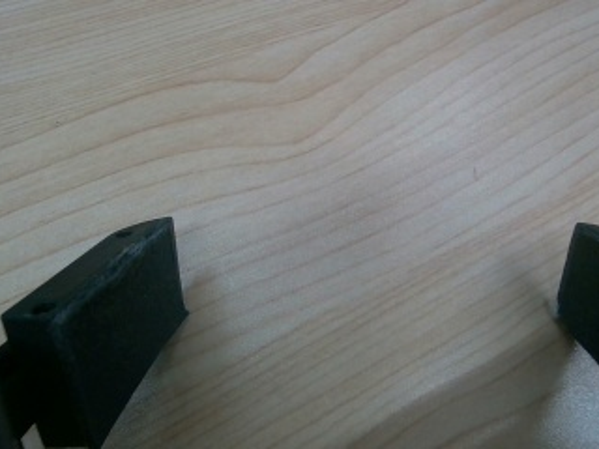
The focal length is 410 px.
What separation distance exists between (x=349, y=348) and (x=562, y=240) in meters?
0.063

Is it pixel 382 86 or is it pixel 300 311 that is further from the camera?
pixel 382 86

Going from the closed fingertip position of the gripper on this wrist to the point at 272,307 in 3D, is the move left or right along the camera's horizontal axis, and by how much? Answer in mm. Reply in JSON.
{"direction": "left", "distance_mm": 25}

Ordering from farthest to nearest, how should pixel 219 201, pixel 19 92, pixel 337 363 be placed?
pixel 19 92, pixel 219 201, pixel 337 363

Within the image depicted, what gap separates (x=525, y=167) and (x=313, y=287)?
0.069m

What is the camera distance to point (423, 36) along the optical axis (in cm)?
13.5

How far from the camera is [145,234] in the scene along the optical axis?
8.0 cm

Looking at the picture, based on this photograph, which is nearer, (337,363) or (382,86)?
(337,363)

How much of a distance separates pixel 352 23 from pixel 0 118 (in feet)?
0.379

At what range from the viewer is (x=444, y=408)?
0.283ft

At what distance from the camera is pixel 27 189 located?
0.118 metres

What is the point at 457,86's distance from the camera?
0.125 meters

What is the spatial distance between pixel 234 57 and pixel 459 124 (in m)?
0.075

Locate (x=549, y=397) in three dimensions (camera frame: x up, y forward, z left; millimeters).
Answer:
(-38, 85, -55)

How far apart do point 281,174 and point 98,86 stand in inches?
2.67

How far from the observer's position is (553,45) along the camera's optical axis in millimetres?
130

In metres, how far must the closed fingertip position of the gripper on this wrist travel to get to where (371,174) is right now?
0.022

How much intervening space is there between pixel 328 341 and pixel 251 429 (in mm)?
25

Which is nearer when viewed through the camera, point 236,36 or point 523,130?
point 523,130

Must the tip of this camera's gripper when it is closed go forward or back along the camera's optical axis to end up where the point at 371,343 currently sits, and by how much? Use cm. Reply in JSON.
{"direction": "back", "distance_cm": 1.9}

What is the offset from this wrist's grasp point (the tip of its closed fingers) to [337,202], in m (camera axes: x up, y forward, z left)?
(0.013, -0.003, 0.008)

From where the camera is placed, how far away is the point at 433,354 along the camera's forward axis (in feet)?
0.299

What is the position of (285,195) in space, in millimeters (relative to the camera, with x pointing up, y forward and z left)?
(8, 112, 4)

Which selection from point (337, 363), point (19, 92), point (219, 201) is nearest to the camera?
point (337, 363)

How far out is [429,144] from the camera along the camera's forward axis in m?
0.116

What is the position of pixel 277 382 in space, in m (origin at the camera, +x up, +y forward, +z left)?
(-0.035, 0.091, 0.005)

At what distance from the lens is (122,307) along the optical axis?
70 mm
